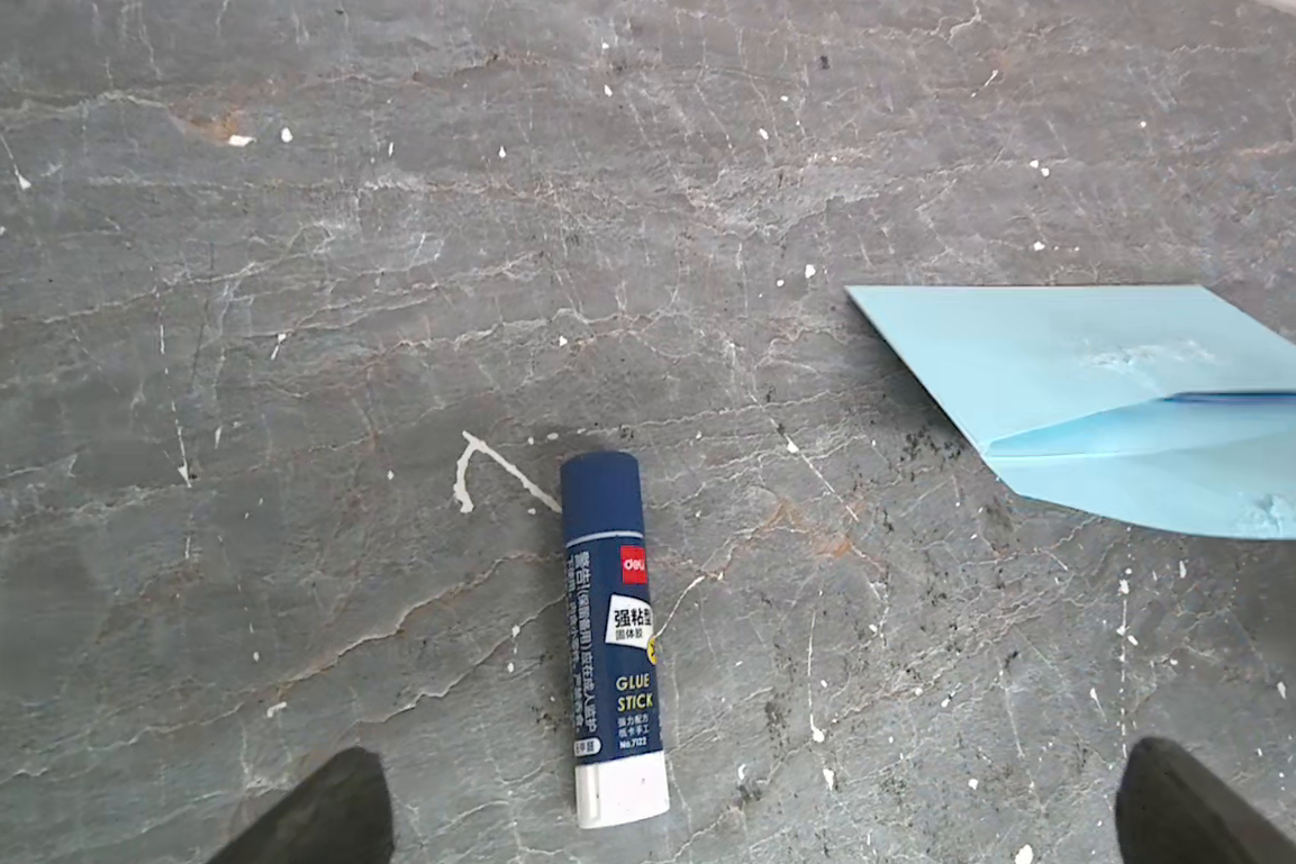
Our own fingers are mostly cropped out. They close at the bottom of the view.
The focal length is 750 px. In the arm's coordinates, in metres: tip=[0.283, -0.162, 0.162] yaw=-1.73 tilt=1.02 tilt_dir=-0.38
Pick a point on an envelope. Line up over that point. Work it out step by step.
Envelope: at (1118, 394)
Going straight down, the gripper lands at: (585, 813)
Gap right in the picture ≈ 0.202 m
Gap up in the picture ≈ 0.143 m
Picture right, in the arm's axes = (cos(yaw), sin(yaw)) = (cos(-1.73), sin(-1.73)) = (-0.159, -0.987)
Picture up, in the arm's axes = (-sin(yaw), cos(yaw)) = (0.987, -0.159)
Move = gap right × picture right + gap up × picture up = 0.202 × (-0.159, -0.987) + 0.143 × (0.987, -0.159) = (0.109, -0.222) m
Goal = tip + move = (0.283, -0.162) + (0.109, -0.222) = (0.392, -0.384) m
Distance to move = √(0.109² + (-0.222)²) = 0.247 m
Lined up before the move (within 0.02 m)? 0.247 ≥ 0.02, so no
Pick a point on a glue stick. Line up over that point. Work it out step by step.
Glue stick: at (610, 615)
Going straight down, the gripper lands at: (585, 813)
Gap right in the picture ≈ 0.000 m
Gap up in the picture ≈ 0.048 m
Picture right, in the arm's axes = (cos(yaw), sin(yaw)) = (cos(-1.73), sin(-1.73)) = (-0.159, -0.987)
Picture up, in the arm's axes = (-sin(yaw), cos(yaw)) = (0.987, -0.159)
Move = gap right × picture right + gap up × picture up = 0.000 × (-0.159, -0.987) + 0.048 × (0.987, -0.159) = (0.047, -0.008) m
Goal = tip + move = (0.283, -0.162) + (0.047, -0.008) = (0.330, -0.170) m
Distance to move = √(0.047² + (-0.008)²) = 0.048 m
Lined up before the move (within 0.02 m)? 0.048 ≥ 0.02, so no
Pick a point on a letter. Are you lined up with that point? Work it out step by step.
Letter: at (1244, 398)
Going straight down, the gripper lands at: (585, 813)
Gap right in the picture ≈ 0.254 m
Gap up in the picture ≈ 0.142 m
Picture right, in the arm's axes = (cos(yaw), sin(yaw)) = (cos(-1.73), sin(-1.73)) = (-0.159, -0.987)
Picture up, in the arm's axes = (-sin(yaw), cos(yaw)) = (0.987, -0.159)
Move = gap right × picture right + gap up × picture up = 0.254 × (-0.159, -0.987) + 0.142 × (0.987, -0.159) = (0.100, -0.273) m
Goal = tip + move = (0.283, -0.162) + (0.100, -0.273) = (0.383, -0.435) m
Distance to move = √(0.100² + (-0.273)²) = 0.291 m
Lined up (within 0.02 m)? 0.291 ≥ 0.02, so no
